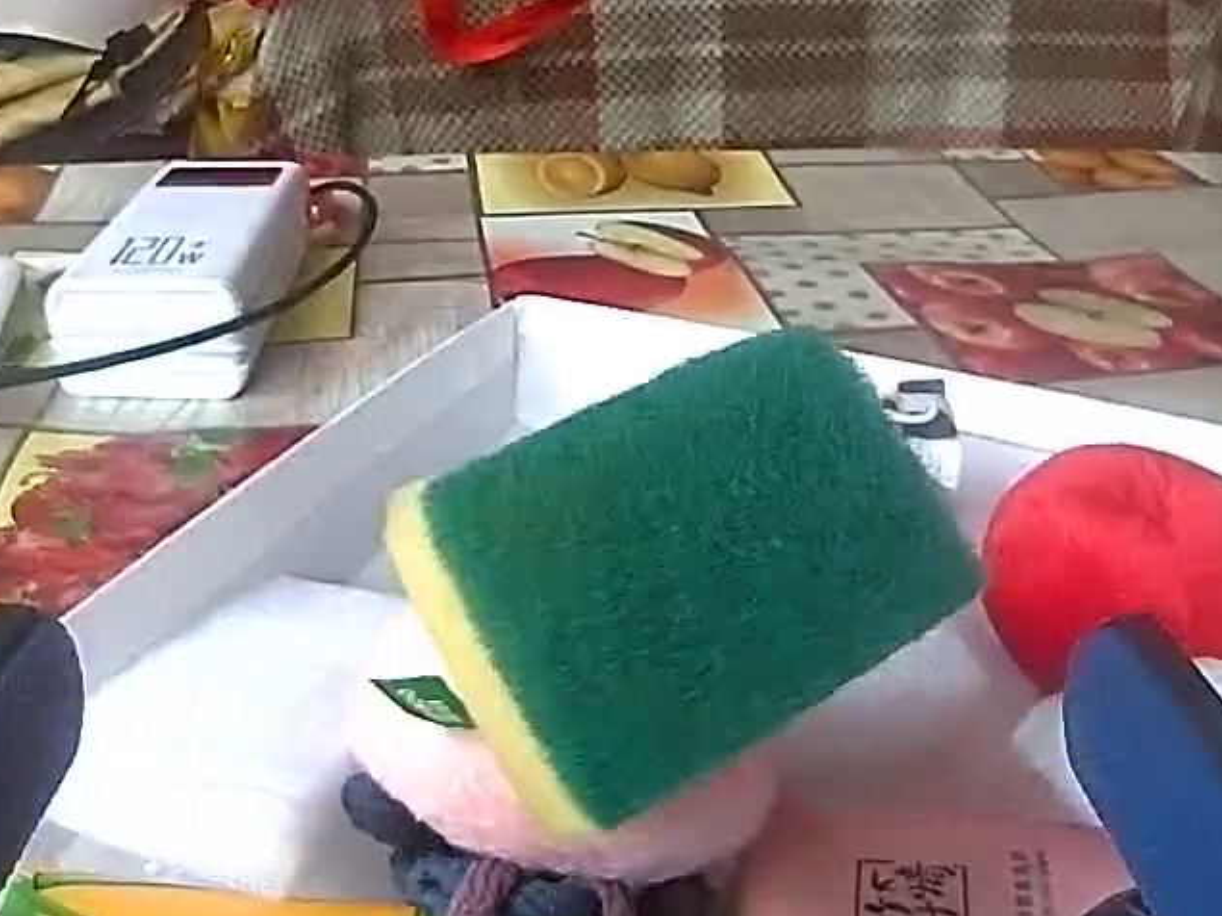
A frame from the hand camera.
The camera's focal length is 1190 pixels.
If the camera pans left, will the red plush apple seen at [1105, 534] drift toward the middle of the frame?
No
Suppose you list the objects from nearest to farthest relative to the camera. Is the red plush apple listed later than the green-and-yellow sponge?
Yes
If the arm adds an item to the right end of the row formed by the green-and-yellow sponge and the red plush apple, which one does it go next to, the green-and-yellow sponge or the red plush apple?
The red plush apple
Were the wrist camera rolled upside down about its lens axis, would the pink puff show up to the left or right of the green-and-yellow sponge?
Right
